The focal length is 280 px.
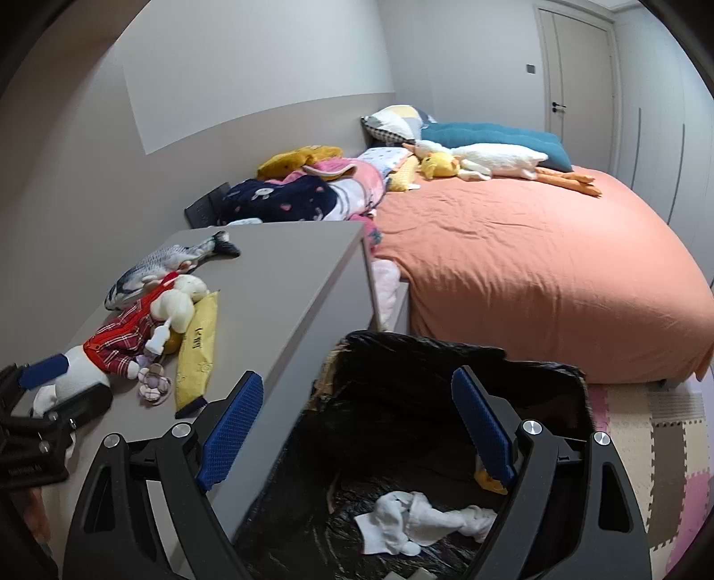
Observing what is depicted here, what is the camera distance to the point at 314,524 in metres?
0.296

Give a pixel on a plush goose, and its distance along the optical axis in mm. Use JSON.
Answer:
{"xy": [491, 163], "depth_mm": 1186}

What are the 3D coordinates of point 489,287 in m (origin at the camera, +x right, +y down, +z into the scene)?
(0.369, -0.034, 0.707)

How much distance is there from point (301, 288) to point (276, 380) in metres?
0.109

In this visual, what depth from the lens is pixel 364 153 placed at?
147.6 centimetres

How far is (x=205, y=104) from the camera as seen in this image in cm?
52.1

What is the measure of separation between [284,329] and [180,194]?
0.554 metres

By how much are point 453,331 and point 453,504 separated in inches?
21.84

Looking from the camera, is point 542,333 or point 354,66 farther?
point 354,66

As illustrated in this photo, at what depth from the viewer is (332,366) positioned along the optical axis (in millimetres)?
324

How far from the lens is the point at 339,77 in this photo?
1140 millimetres

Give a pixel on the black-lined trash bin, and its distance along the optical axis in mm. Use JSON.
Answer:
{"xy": [446, 357], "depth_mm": 302}

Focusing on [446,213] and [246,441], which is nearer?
[246,441]

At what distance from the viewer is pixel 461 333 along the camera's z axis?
0.794 metres

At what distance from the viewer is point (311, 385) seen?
0.300m

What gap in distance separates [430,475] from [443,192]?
43.63 inches

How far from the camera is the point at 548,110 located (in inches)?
66.92

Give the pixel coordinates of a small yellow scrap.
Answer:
(489, 482)

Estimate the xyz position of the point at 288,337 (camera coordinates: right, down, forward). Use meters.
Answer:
(-0.065, 0.034, 0.247)

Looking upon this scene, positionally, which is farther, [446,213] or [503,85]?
[503,85]

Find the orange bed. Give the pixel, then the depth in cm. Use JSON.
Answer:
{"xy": [536, 268], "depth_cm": 68.6}
